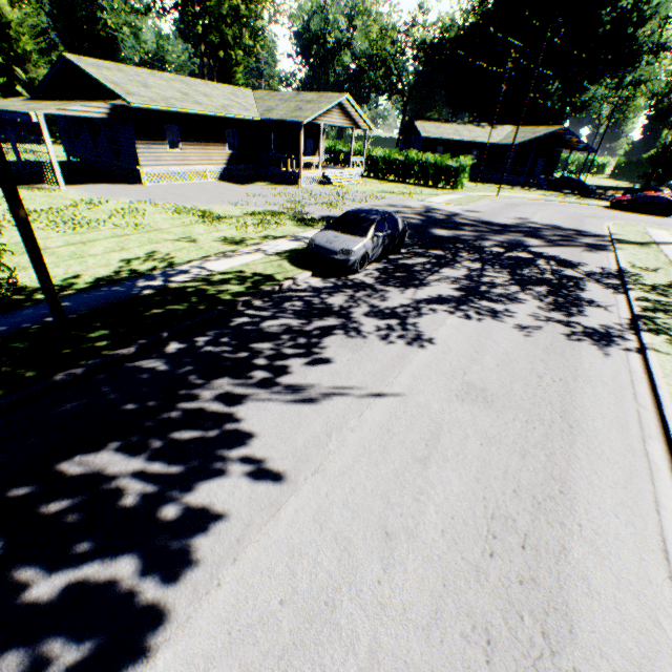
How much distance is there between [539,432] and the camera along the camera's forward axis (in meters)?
5.57

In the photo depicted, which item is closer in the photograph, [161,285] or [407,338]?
[407,338]

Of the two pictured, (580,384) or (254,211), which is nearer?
(580,384)

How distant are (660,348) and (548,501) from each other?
6.61m

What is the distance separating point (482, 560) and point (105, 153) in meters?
30.0

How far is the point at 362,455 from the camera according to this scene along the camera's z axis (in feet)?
16.0

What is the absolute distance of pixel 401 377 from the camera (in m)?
6.53

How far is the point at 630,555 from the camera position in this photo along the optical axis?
3953 mm

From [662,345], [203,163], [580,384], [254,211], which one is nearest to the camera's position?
[580,384]

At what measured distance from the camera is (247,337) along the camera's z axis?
289 inches

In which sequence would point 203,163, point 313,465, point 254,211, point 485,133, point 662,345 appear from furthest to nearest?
point 485,133 → point 203,163 → point 254,211 → point 662,345 → point 313,465

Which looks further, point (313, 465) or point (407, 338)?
point (407, 338)

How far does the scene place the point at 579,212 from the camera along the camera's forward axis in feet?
89.0

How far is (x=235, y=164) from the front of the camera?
27.2 meters

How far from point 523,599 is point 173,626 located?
3446 mm

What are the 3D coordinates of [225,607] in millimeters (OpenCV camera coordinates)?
(-1059, 2595, 3213)

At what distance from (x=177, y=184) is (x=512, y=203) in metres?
26.9

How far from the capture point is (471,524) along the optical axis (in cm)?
411

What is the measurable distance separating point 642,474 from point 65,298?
11738 millimetres

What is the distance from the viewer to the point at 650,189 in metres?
35.7

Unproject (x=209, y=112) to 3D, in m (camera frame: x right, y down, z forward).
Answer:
(-8.53, -15.05, 22.66)

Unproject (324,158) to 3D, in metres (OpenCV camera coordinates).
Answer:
(-1.30, -21.02, 39.69)

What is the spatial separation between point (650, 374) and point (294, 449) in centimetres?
782
